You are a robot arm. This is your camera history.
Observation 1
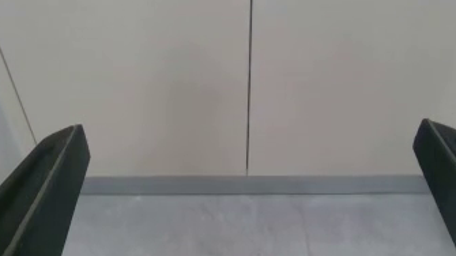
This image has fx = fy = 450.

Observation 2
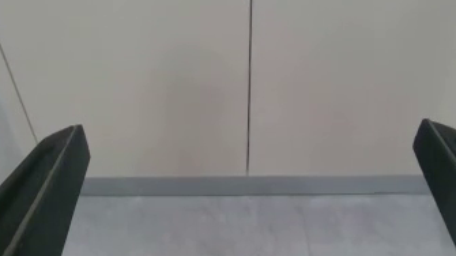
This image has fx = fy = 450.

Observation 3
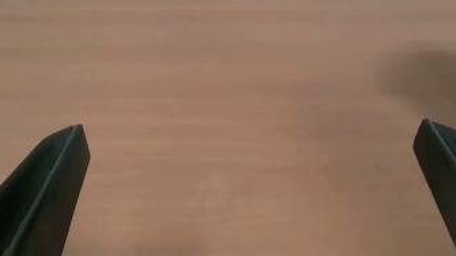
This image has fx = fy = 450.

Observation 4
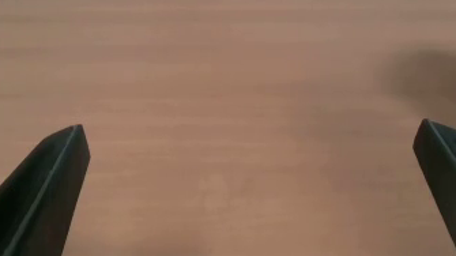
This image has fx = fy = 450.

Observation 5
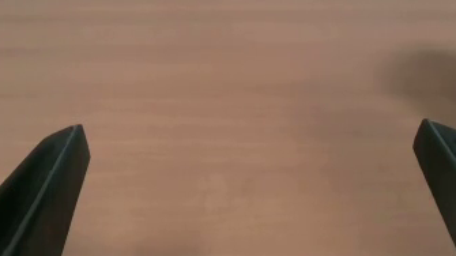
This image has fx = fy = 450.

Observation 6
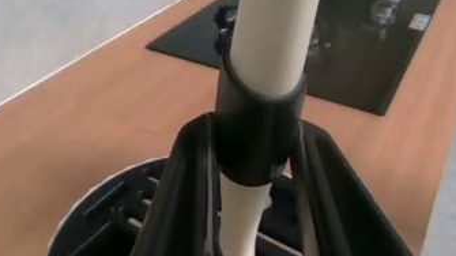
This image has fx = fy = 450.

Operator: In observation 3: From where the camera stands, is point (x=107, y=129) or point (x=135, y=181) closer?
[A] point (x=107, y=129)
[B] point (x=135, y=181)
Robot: B
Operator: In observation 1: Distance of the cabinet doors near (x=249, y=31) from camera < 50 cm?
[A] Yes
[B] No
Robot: B
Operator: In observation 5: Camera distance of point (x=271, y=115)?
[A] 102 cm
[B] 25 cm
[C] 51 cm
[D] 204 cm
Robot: C
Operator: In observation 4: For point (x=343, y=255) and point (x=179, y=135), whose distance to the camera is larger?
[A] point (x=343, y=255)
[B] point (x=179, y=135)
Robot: B
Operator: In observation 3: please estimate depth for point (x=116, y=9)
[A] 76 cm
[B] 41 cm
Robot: A
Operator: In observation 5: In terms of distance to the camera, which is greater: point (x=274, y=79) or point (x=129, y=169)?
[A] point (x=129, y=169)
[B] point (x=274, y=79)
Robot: B
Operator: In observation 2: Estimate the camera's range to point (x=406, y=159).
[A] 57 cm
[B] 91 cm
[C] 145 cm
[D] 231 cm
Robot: B
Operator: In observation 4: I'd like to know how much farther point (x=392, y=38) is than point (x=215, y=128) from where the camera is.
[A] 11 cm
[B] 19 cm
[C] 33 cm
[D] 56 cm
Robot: B
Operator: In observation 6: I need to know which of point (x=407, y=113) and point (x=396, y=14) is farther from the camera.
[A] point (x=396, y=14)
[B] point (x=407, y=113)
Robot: A
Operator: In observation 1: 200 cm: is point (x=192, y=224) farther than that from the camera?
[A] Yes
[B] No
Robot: B
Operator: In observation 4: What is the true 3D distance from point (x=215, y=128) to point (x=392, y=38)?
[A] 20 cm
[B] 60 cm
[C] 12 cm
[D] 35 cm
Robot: D
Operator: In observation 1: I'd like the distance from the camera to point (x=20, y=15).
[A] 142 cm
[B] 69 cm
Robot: B
